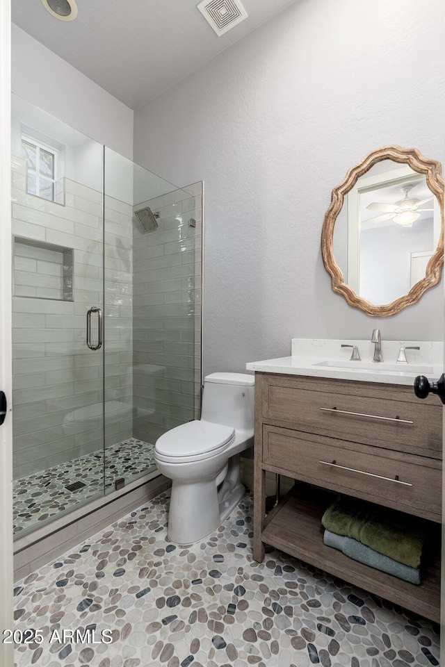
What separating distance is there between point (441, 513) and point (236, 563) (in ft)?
2.85

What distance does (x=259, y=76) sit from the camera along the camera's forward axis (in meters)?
1.90

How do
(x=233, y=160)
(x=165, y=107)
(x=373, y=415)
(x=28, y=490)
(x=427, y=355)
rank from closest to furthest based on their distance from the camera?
1. (x=373, y=415)
2. (x=427, y=355)
3. (x=28, y=490)
4. (x=233, y=160)
5. (x=165, y=107)

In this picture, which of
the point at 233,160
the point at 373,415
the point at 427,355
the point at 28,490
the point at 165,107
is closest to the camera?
the point at 373,415

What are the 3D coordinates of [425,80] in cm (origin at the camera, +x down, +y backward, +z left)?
(-114, -139, -91)

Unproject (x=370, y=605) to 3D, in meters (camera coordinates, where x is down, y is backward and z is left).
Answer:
(1.03, -1.17, -0.56)

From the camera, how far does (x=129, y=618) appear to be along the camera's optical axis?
1.11 metres

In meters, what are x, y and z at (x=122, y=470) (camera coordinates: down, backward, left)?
(0.84, -1.90, 0.61)

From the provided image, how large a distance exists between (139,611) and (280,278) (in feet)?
5.44

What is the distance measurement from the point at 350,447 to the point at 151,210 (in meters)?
1.96

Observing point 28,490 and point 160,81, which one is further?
point 160,81

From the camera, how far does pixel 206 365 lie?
88.0 inches

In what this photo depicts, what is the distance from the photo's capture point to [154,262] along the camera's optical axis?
2240 millimetres

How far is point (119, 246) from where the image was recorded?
214 centimetres

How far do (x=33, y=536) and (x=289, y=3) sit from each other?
3.06 m

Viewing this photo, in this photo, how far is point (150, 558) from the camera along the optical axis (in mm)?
1402

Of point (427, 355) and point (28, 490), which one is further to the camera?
point (28, 490)

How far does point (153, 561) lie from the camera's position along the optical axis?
54.4 inches

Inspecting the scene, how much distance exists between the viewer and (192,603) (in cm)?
117

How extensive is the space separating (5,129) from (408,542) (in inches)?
67.3

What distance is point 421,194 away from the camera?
56.1 inches

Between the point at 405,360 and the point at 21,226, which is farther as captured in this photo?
the point at 21,226

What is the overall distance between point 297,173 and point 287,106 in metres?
0.41
